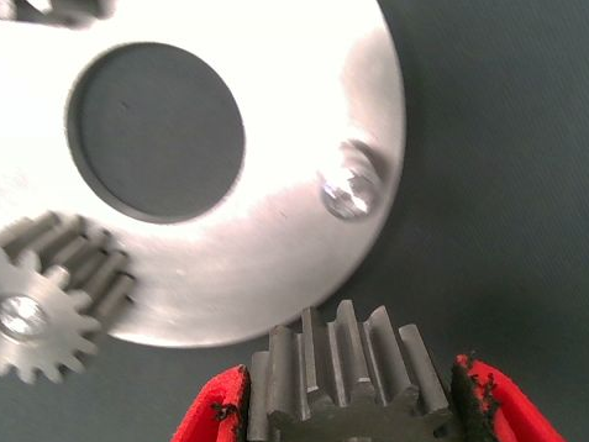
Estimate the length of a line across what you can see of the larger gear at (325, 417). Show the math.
Real span ≈ 3.5 cm
Opposite edges: (250, 421), (451, 412)
Span in pixels = √((451 − 250)² + (421 − 412)²) = 201 px
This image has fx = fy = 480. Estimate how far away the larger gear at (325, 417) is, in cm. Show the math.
Depth = focal length × real span ÷ span in pixels = 480 × 3.5 ÷ 201 = 8.4 cm
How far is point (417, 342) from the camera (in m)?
0.094
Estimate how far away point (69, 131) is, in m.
0.131
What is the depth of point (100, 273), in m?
0.134
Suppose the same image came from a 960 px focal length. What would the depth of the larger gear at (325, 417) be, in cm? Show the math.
Depth = focal length × real span ÷ span in pixels = 960 × 3.5 ÷ 201 = 16.7 cm
